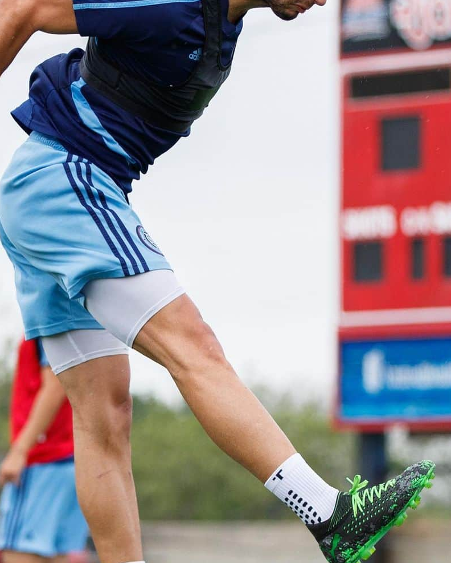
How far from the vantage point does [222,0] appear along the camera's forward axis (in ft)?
23.9

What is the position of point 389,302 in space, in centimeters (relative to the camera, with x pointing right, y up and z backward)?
(162, -21, -2846)

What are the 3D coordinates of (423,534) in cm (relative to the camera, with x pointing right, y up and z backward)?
(244, -311, -3550)

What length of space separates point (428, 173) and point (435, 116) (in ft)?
2.18

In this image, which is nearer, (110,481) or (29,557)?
(110,481)

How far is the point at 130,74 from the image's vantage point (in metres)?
7.48

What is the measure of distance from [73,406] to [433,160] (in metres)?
20.6

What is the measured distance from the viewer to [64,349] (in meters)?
7.75

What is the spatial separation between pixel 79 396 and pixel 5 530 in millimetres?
4159

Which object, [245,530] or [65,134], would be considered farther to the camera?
[245,530]

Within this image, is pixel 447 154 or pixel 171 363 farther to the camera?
pixel 447 154

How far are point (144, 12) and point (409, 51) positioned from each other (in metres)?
22.4

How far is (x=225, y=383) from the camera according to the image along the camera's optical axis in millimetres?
6886

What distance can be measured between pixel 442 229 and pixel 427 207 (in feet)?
1.23

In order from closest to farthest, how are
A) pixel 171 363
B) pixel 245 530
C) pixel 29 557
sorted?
pixel 171 363 < pixel 29 557 < pixel 245 530

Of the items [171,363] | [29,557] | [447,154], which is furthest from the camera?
[447,154]

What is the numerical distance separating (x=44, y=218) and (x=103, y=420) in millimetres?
627

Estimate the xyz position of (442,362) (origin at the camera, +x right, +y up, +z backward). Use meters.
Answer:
(2.14, -0.80, -28.44)

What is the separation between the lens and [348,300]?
28.8 meters

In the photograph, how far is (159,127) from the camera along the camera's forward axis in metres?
7.61

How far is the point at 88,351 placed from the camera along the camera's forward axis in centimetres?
771

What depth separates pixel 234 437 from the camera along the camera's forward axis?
6.77 metres

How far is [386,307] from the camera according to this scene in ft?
93.5
